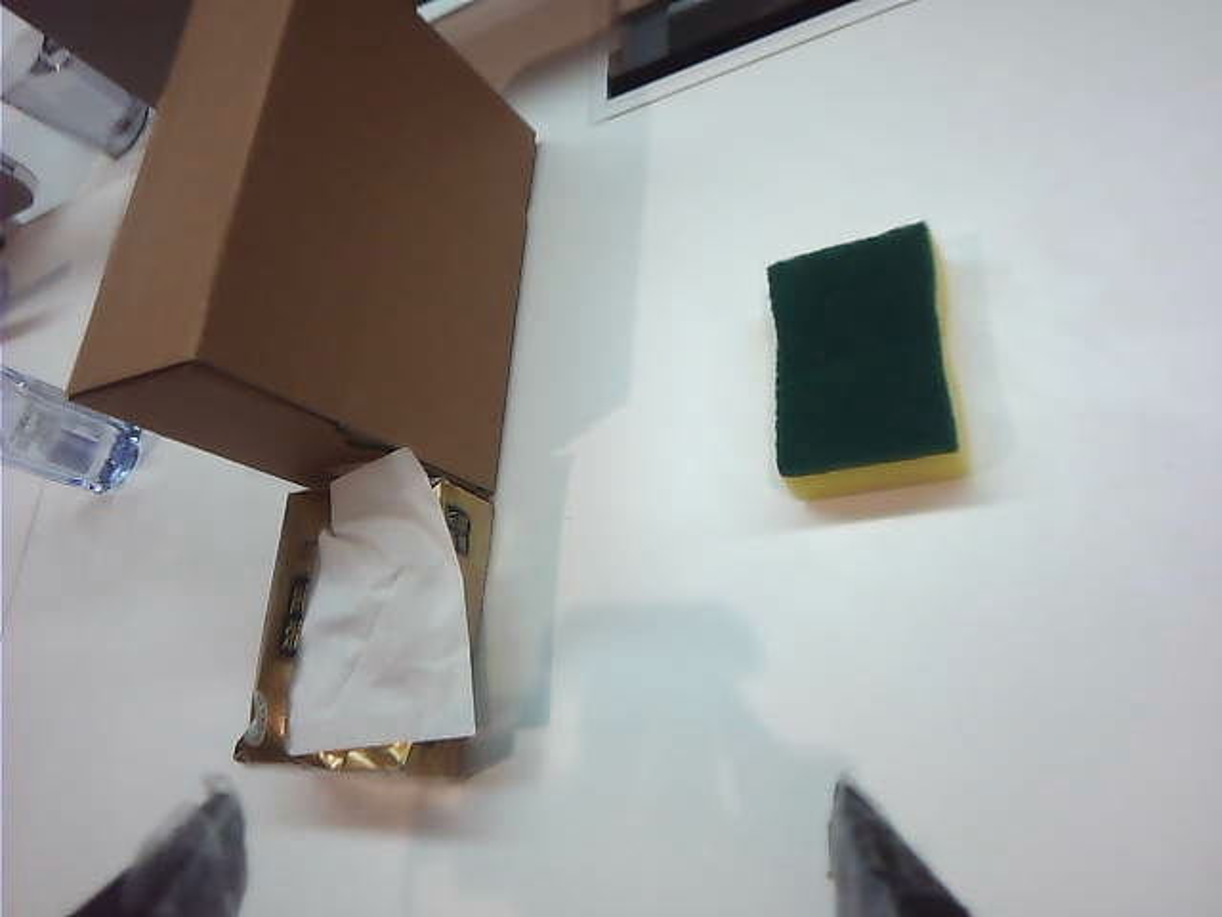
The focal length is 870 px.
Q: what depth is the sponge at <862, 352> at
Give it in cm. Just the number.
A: 35.3
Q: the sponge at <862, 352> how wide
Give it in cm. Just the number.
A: 6.7
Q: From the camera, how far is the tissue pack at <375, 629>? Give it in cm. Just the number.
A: 39.1
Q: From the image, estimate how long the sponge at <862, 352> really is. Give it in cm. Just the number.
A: 10.7
